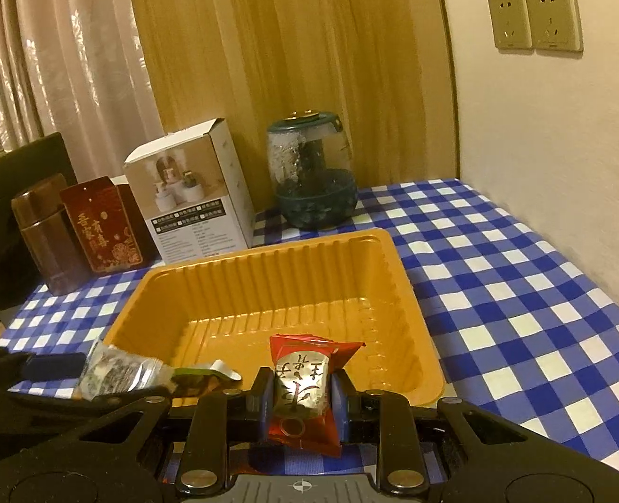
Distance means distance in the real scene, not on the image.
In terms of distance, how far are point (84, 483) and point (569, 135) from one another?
1.531 feet

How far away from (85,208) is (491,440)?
573 mm

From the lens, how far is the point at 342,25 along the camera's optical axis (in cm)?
48.2

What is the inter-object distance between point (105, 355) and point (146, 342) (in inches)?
4.69

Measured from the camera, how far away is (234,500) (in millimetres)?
46

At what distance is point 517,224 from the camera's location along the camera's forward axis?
434 millimetres

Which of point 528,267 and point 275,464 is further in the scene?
point 528,267

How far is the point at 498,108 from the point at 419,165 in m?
0.196

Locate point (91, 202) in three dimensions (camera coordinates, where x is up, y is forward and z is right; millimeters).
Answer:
(85, 464, -332)

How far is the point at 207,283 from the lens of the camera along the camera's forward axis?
37.0cm

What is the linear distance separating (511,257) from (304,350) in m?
0.338

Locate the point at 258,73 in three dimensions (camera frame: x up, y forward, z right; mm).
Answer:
(285, 508, -78)

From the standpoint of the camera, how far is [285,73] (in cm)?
51.3

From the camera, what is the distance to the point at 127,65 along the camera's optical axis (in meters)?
1.172

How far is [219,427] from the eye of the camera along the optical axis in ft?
0.235

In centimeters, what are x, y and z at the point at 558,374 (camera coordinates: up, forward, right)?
(-9.4, 22.5, 20.8)

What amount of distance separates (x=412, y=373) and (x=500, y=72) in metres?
0.443

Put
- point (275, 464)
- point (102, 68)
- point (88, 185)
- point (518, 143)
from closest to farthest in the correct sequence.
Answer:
point (275, 464) → point (518, 143) → point (88, 185) → point (102, 68)

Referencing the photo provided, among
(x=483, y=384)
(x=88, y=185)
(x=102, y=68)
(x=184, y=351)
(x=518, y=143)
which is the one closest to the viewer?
(x=483, y=384)

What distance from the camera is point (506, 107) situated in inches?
16.50

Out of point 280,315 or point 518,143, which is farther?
point 518,143

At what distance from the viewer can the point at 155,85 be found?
492 millimetres

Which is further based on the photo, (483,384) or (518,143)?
(518,143)
